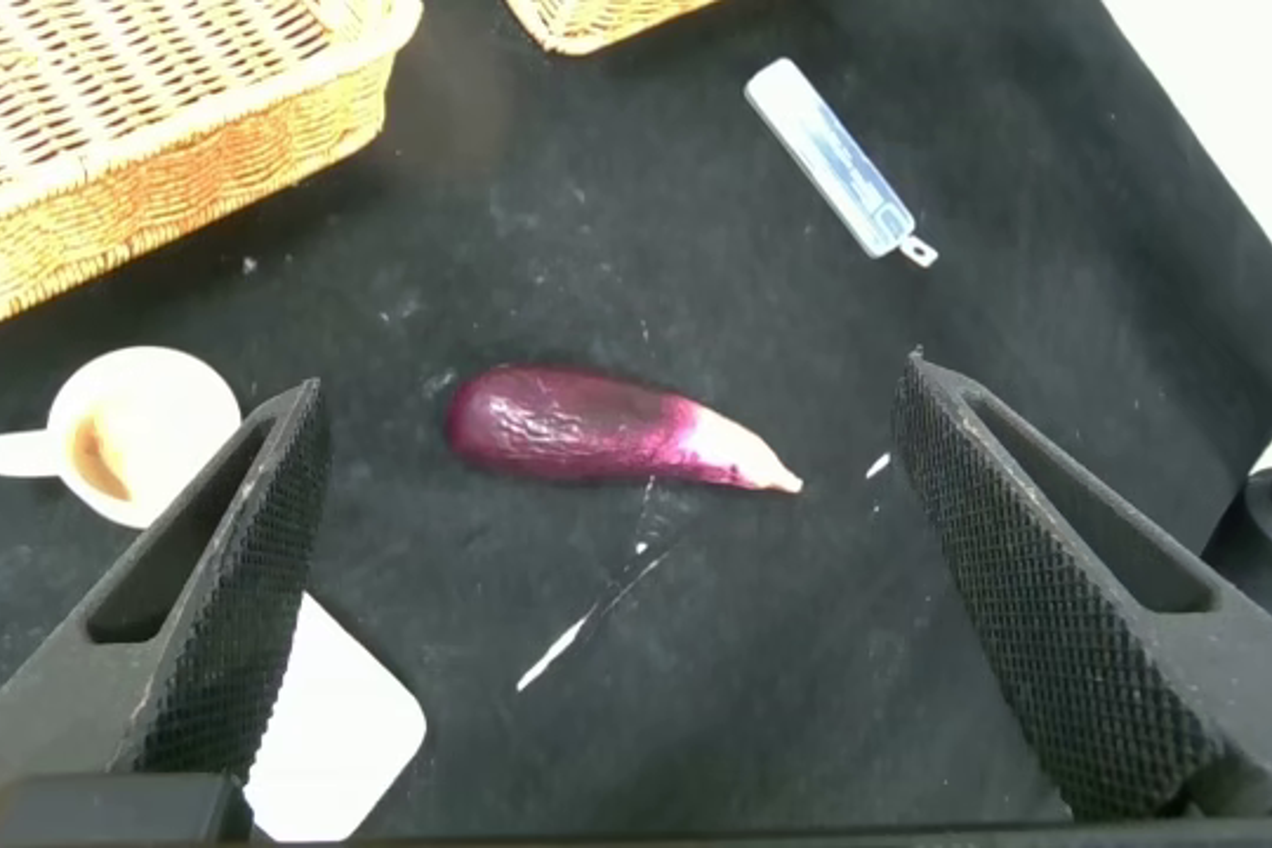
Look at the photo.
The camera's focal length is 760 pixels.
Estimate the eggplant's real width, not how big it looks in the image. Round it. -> 0.04 m
